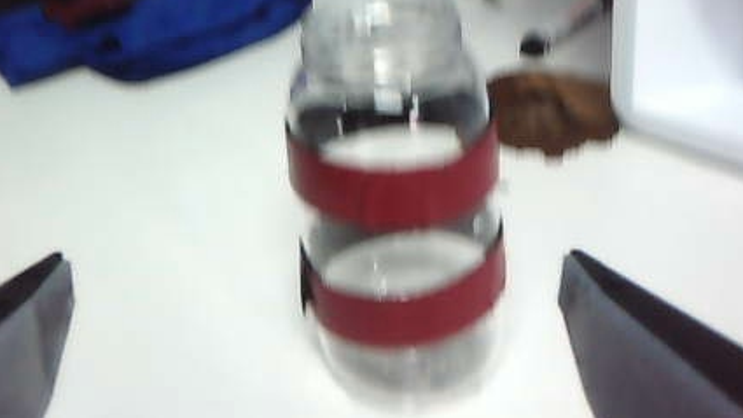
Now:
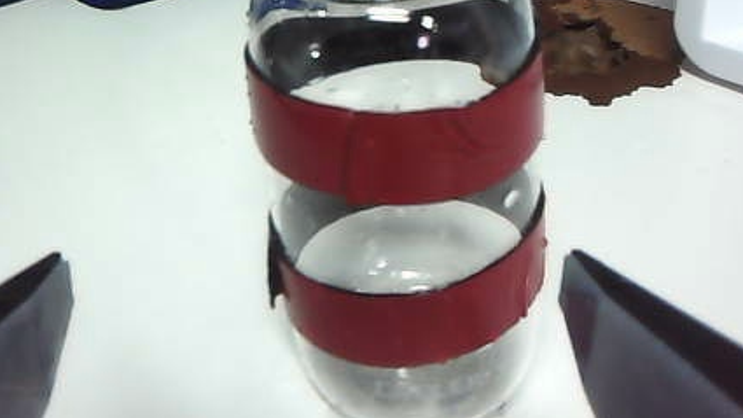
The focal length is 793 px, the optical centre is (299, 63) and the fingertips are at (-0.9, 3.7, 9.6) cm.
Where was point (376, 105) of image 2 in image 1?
[380, 161]
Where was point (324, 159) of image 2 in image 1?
[345, 200]
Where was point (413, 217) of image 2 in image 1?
[408, 241]
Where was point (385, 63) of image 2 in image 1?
[386, 132]
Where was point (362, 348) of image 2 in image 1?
[373, 339]
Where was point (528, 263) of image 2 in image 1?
[492, 271]
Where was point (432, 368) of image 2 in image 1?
[425, 353]
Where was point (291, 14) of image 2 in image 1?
[319, 99]
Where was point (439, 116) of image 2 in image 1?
[424, 168]
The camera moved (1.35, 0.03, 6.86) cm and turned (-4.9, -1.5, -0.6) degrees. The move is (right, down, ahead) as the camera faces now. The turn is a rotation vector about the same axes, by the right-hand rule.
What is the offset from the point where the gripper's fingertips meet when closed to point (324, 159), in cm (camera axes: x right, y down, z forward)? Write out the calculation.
Same point in image 1: (345, 200)
Lens distortion: small
Without the rotation = (345, 200) rotated by (4.9, 1.5, 0.6) degrees = (364, 132)
Disparity in x = 364 - 324 = 40 px
Pixels from centre = 364 - 299 = 65 px
Depth = (focal length × move right - pixels from centre × move ahead) / disparity = (793 × 1.35 - 65 × 6.86) / 40 = (1070.55 - 445.9) / 40 = 624.65 / 40 = 15.6 cm
Right of the camera = (x - centre x) × depth / focal length = (324 - 299) × 15.6 / 793 = 0.5 cm
Down from the camera = (y - centre y) × depth / focal length = (159 - 63) × 15.6 / 793 = 1.9 cm
Offset = (right, down, depth) - fingertips = (0.5, 1.9, 15.6) - (-0.9, 3.7, 9.6) = (1.4, -1.8, 6.0) cm
Between the fingers? no
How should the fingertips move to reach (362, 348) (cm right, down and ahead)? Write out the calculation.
Same point in image 1: (373, 339)
Lens distortion: small
Without the rotation = (373, 339) rotated by (4.9, 1.5, 0.6) degrees = (389, 266)
Disparity in y = 266 - 348 = -82 px
Pixels from centre = 266 - 63 = 203 px
Depth = (focal length × move down - pixels from centre × move ahead) / disparity = (793 × 0.03 - 203 × 6.86) / (-82) = (23.79 - 1392.58) / (-82) = -1368.79 / (-82) = 16.7 cm
Right of the camera = (x - centre x) × depth / focal length = (362 - 299) × 16.7 / 793 = 1.3 cm
Down from the camera = (y - centre y) × depth / focal length = (348 - 63) × 16.7 / 793 = 6.0 cm
Offset = (right, down, depth) - fingertips = (1.3, 6.0, 16.7) - (-0.9, 3.7, 9.6) = (2.2, 2.3, 7.1) cm
Between the fingers? no
